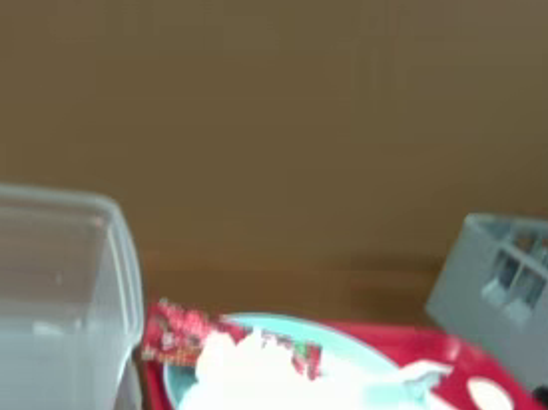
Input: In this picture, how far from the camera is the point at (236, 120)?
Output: Depth: 62.2 cm.
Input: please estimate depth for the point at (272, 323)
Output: The camera is 50.5 cm from the point at (272, 323).
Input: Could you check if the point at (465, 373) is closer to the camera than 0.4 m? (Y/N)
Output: N
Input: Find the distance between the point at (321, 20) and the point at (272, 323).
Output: My estimate is 28.7 cm.
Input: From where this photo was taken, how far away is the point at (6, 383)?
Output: 38.5 cm or so.
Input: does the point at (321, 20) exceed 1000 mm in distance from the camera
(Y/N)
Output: N
